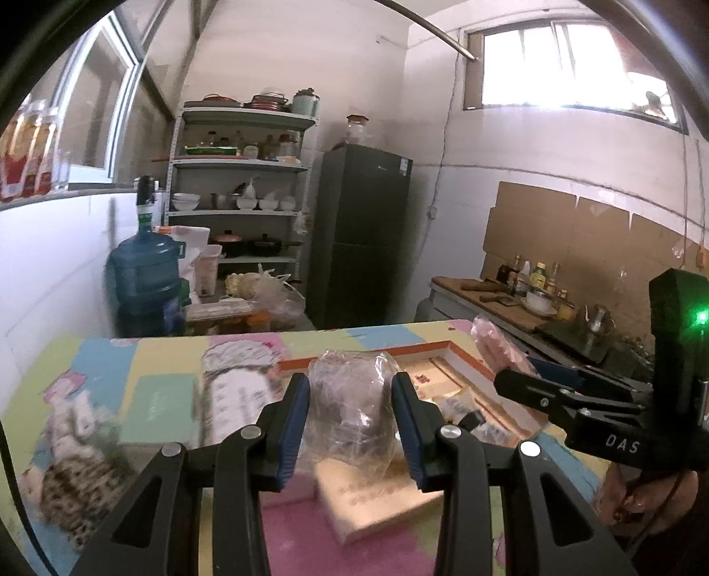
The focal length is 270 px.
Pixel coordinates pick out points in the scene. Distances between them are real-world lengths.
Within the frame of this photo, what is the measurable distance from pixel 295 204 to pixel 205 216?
69.1 centimetres

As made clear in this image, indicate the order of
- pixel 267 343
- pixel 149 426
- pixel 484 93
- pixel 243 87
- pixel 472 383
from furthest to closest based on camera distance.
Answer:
pixel 243 87
pixel 484 93
pixel 267 343
pixel 472 383
pixel 149 426

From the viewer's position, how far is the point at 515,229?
1.354 meters

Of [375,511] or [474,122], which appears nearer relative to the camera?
[375,511]

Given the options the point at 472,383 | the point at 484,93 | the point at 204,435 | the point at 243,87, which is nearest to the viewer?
the point at 204,435

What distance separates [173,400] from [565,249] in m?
1.605

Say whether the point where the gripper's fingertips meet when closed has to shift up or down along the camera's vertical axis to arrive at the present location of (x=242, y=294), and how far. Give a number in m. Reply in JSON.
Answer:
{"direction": "up", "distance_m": 0.104}

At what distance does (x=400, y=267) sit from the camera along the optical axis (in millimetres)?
2328

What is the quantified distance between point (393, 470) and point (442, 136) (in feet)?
7.405

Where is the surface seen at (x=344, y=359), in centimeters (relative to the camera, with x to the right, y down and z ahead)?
(-0.3, 2.4, 13.0)

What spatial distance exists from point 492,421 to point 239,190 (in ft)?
6.893

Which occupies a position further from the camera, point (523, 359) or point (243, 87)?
point (243, 87)

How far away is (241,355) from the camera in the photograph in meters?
0.382

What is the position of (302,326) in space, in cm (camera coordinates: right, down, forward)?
(-20.6, 6.8, 112.0)

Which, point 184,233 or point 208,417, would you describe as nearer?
point 208,417

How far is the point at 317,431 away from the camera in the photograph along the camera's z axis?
11.1 centimetres

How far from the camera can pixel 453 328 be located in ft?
1.970

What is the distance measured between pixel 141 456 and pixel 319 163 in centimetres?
231.9

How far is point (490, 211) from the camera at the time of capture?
149.4 centimetres

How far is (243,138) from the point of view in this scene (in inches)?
66.31

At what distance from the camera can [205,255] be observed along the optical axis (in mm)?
1173

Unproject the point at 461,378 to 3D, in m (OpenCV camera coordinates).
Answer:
(0.175, 0.109, 0.399)

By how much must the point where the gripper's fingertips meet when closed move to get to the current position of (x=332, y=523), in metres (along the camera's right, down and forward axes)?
(-0.016, 0.137, 0.038)

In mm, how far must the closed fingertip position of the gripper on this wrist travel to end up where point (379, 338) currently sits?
379

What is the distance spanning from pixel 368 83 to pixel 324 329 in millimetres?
2325

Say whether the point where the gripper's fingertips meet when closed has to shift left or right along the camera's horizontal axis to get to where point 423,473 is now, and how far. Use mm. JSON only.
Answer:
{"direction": "right", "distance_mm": 21}

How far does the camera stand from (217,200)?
162.6cm
